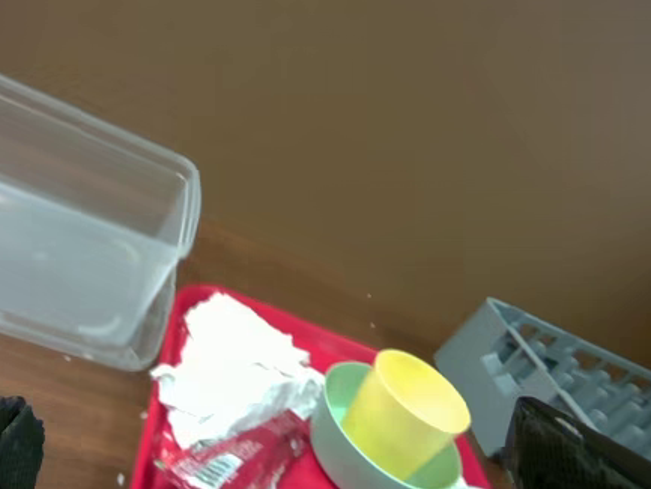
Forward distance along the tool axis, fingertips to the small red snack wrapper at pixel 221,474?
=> Approximately 4.9 inches
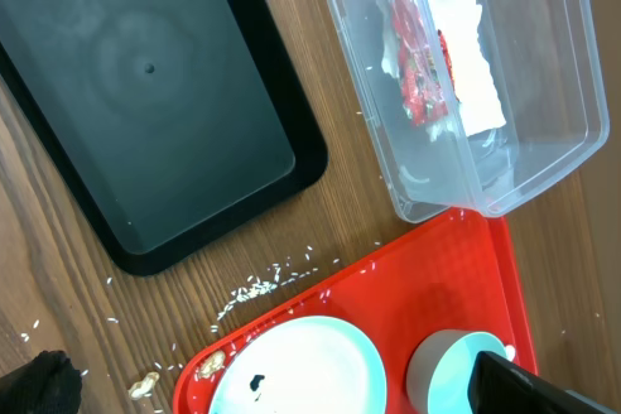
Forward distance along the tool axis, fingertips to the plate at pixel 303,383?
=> Approximately 8.3 inches
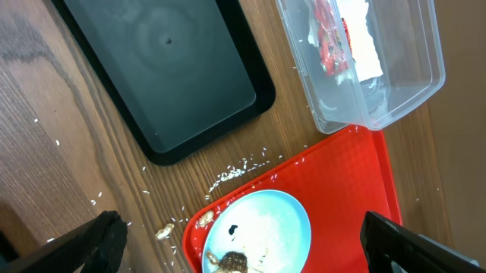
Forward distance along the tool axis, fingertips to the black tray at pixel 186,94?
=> Approximately 9.8 inches
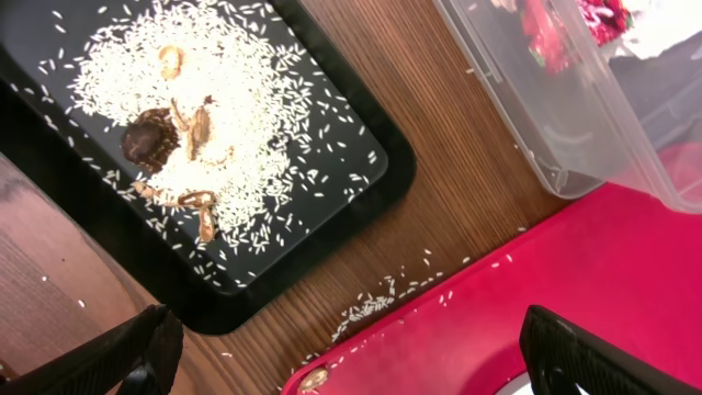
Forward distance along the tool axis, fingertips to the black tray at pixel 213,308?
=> Approximately 4.9 inches
